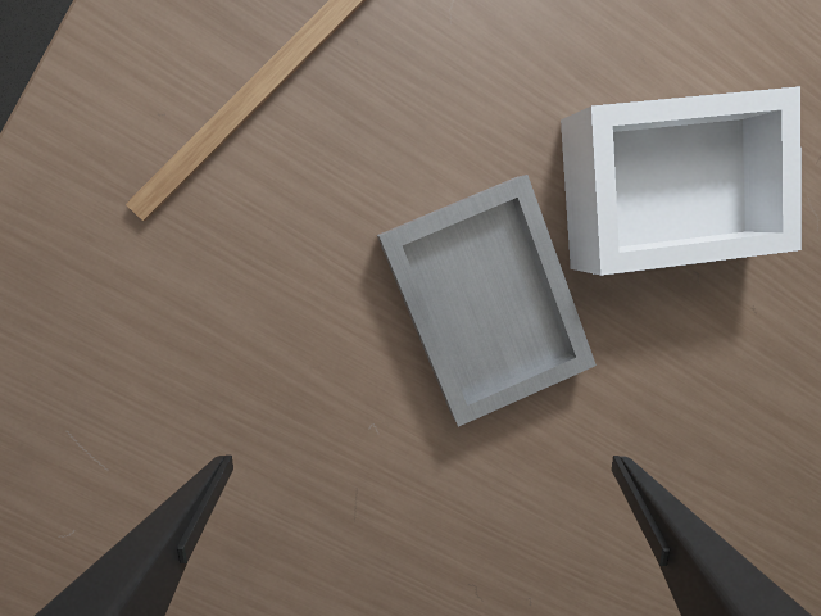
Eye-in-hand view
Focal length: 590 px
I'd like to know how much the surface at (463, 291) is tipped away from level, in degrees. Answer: 0°
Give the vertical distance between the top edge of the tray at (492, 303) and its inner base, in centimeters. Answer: 0.9 cm
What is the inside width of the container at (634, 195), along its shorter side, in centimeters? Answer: 4.9 cm
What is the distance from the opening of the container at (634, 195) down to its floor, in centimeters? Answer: 2.3 cm
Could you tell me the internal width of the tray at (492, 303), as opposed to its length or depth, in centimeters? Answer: 5.1 cm
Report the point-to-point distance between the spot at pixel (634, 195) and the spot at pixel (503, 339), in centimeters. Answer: 8.4 cm
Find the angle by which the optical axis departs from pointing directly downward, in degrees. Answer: 11°
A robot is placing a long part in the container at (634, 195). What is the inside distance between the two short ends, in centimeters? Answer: 7.1 cm
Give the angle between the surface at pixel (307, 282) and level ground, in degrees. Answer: 0°
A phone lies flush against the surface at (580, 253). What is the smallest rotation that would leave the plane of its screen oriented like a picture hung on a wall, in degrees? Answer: 0°
